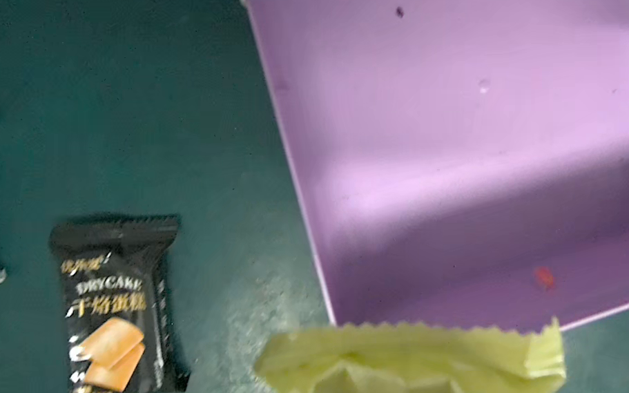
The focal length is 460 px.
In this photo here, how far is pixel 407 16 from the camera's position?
0.219 meters

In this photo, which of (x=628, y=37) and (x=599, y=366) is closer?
(x=628, y=37)

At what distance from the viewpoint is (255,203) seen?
0.794ft

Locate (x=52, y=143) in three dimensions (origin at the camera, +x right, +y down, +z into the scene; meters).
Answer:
(-0.117, -0.024, 0.246)

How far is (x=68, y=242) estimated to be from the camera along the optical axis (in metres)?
0.243

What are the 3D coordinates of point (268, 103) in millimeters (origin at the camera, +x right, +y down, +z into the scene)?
(-20, -43, 233)

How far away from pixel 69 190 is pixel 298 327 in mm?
125

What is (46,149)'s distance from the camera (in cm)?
24.6

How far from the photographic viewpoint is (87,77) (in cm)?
23.9

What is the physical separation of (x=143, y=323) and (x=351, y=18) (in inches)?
6.52

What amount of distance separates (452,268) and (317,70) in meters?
0.117

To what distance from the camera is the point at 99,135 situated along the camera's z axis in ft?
0.798

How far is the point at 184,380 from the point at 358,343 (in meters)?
0.201

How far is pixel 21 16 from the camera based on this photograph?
0.777ft

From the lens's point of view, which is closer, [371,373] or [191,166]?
[371,373]

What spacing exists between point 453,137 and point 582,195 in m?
0.076

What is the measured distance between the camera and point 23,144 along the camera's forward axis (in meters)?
0.247

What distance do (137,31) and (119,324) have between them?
0.127 metres

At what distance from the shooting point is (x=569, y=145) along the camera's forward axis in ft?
0.725

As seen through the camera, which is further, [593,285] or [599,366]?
[599,366]

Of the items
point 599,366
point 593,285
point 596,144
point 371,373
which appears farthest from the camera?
point 599,366

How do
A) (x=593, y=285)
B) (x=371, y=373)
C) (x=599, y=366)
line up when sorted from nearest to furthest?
(x=371, y=373)
(x=593, y=285)
(x=599, y=366)

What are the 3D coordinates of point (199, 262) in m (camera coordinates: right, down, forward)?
(-0.053, 0.030, 0.250)
